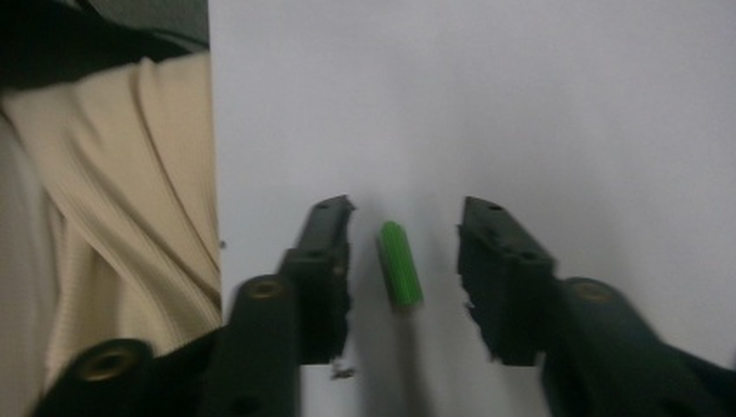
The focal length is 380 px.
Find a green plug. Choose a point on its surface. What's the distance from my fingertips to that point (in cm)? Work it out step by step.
Where the fingertips would meet: pixel (397, 230), depth ≈ 11.2 cm
Green plug: pixel (400, 261), depth ≈ 11.5 cm
Ahead = object depth - fingertip depth = 11.5 - 11.2 = 0.3 cm
Right of the fingertips ≈ 0.1 cm
Down from the fingertips ≈ 1.0 cm
Total distance = sqrt(ahead^2 + right^2 + down^2) = sqrt(0.3^2 + 0.1^2 + 1.0^2) = 1.0 cm
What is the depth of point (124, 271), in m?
0.186
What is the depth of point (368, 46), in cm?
14.4
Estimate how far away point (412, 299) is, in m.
0.112
